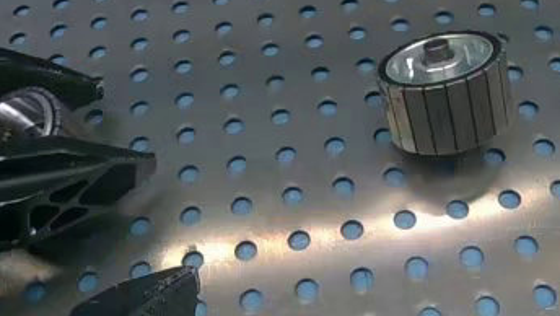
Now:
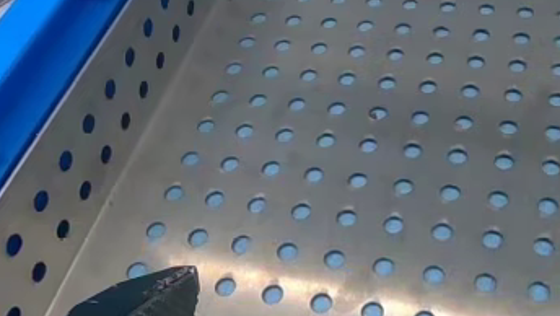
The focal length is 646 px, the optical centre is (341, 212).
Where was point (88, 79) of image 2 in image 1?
out of view
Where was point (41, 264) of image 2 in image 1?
out of view
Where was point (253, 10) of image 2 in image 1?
out of view
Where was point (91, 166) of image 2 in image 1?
out of view
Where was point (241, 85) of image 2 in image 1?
out of view
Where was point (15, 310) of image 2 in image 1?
out of view
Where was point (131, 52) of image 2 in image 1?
out of view
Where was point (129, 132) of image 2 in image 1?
out of view
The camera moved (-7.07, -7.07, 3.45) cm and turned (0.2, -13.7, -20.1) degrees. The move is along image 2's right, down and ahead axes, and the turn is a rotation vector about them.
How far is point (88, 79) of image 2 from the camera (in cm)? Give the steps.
In image 1: out of view, so can't triangulate
Estimated depth ≈ 21.4 cm
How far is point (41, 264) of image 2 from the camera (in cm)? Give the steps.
In image 1: out of view, so can't triangulate
Estimated depth ≈ 20.7 cm
